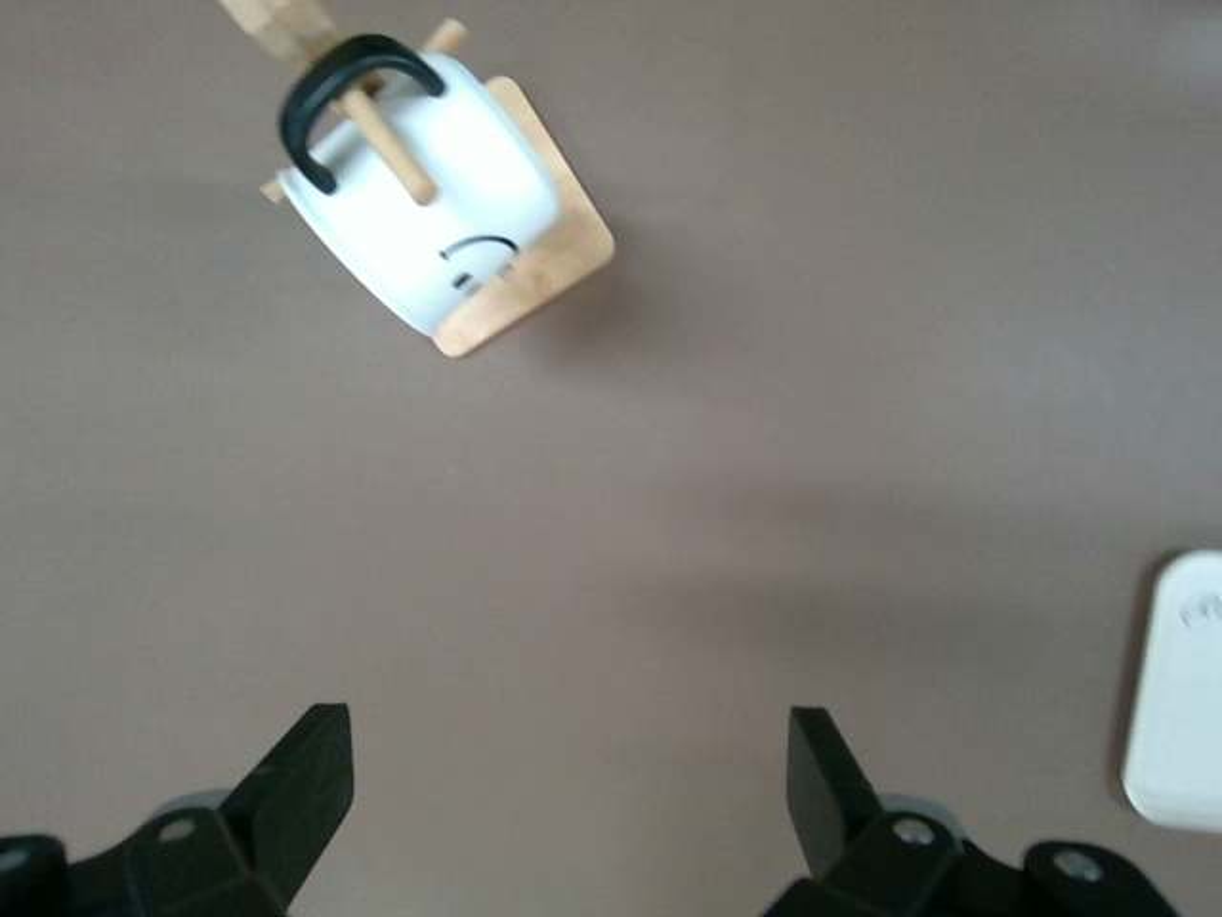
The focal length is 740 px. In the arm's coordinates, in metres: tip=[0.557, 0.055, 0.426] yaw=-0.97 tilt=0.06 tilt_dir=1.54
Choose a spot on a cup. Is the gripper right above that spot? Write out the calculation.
Cup: pixel (422, 197)
Going straight down, the gripper lands at: (630, 514)
Offset right in the picture ≈ -0.058 m
Offset up in the picture ≈ 0.151 m
Picture right, in the arm's axes = (cos(yaw), sin(yaw)) = (cos(-0.97), sin(-0.97)) = (0.565, -0.825)
Picture up, in the arm's axes = (-sin(yaw), cos(yaw)) = (0.825, 0.565)
Move = offset right · picture right + offset up · picture up = -0.058 · (0.565, -0.825) + 0.151 · (0.825, 0.565) = (0.092, 0.133) m
Target = tip + move = (0.557, 0.055) + (0.092, 0.133) = (0.649, 0.188) m
Length of the move = √(0.092² + 0.133²) = 0.162 m
Lined up (within 0.02 m)? 0.162 ≥ 0.02, so no
